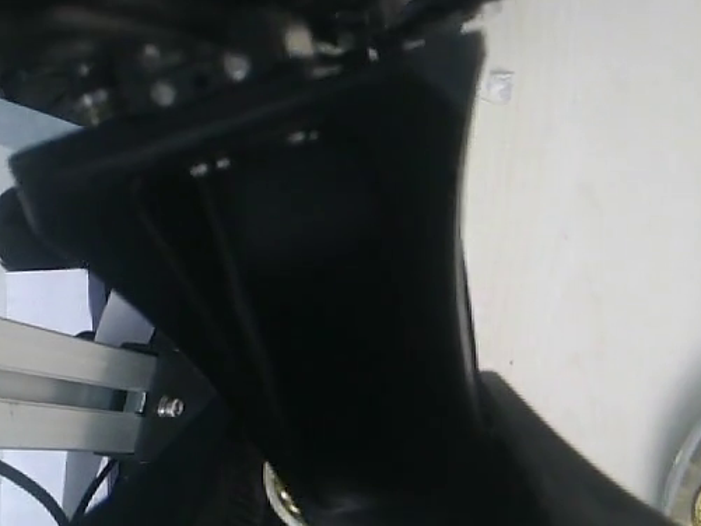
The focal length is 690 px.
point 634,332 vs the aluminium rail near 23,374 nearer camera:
the aluminium rail near 23,374
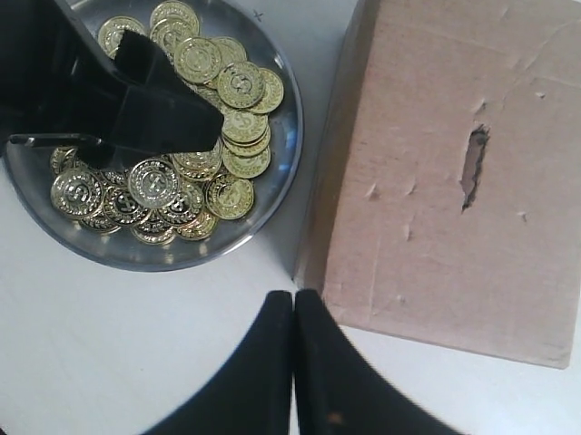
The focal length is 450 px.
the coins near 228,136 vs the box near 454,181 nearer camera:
the box
